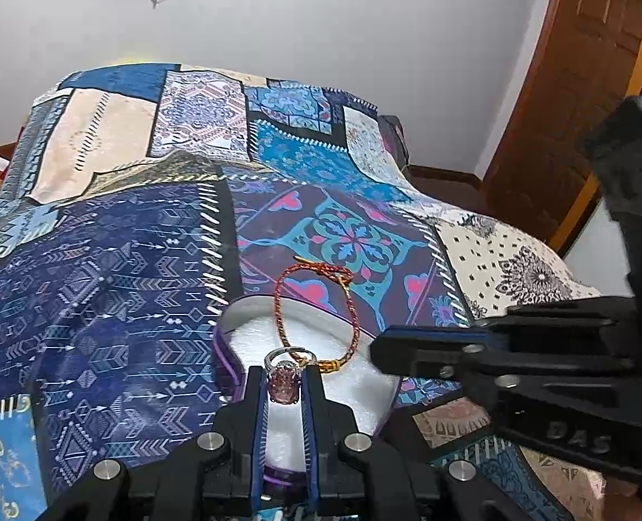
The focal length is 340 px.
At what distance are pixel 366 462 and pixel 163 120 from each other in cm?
61.4

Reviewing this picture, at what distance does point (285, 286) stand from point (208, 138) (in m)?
0.400

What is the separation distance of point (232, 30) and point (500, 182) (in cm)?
178.4

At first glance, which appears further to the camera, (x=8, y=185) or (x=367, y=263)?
(x=8, y=185)

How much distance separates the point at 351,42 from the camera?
1.310 metres

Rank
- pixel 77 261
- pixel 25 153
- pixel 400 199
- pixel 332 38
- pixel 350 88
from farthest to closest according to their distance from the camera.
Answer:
pixel 350 88 → pixel 332 38 → pixel 400 199 → pixel 25 153 → pixel 77 261

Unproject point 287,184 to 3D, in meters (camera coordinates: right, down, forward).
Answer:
(-0.030, -0.071, 0.309)

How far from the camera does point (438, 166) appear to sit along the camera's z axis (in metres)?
2.040

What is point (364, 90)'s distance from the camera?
1512 millimetres

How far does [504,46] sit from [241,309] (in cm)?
222.6

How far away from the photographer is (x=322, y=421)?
0.087 m

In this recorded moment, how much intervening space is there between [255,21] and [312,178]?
1039 millimetres

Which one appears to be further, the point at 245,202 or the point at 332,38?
the point at 332,38

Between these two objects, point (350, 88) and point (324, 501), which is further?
point (350, 88)

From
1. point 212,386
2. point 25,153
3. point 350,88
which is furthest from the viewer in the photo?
point 350,88

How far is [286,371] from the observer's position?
122 millimetres

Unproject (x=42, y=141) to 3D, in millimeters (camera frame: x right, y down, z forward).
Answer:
(-402, -191, 352)

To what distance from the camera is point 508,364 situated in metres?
0.093

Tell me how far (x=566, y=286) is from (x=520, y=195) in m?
1.837

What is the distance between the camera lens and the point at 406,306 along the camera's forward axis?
25.7 cm

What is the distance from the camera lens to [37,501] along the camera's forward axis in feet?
0.308

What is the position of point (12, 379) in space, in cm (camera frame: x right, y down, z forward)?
(-18.2, 6.7, 12.9)

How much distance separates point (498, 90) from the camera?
1742mm
